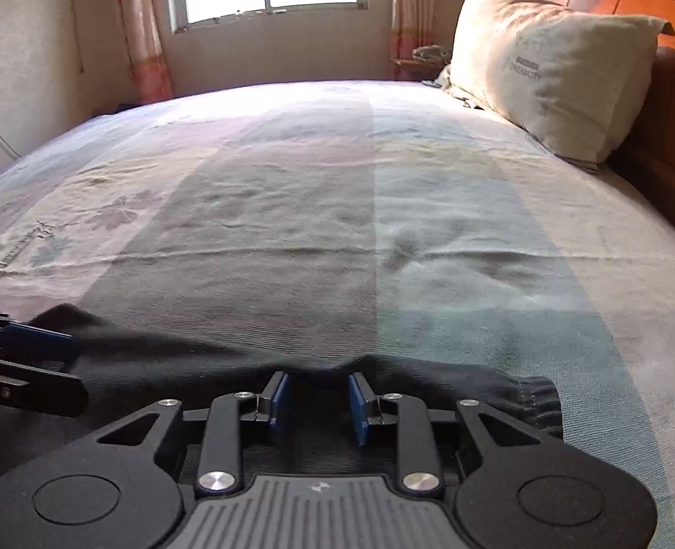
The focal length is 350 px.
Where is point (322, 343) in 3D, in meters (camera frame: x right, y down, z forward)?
(-0.008, 0.039, 0.197)

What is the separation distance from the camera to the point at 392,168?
0.407 meters

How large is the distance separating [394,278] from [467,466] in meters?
0.180

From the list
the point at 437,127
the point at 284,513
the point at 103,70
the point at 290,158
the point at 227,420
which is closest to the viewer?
the point at 284,513

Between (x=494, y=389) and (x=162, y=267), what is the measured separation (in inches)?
10.08

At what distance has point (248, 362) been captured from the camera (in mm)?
151

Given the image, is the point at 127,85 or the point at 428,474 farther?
the point at 127,85

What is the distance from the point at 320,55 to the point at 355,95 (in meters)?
1.526

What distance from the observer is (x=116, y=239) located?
0.311m

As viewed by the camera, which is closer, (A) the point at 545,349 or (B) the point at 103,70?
(A) the point at 545,349

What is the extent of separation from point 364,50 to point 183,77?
1306 millimetres

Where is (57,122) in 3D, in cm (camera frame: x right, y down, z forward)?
(-188.9, -110.4, 162.8)

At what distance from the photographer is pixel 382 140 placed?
0.499 metres

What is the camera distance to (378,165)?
0.415m

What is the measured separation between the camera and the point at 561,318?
203 mm

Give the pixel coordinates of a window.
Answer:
[269,0]

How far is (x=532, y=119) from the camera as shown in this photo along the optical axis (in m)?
0.541

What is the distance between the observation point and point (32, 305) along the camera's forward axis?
0.763 feet

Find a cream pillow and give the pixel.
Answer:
[550, 70]
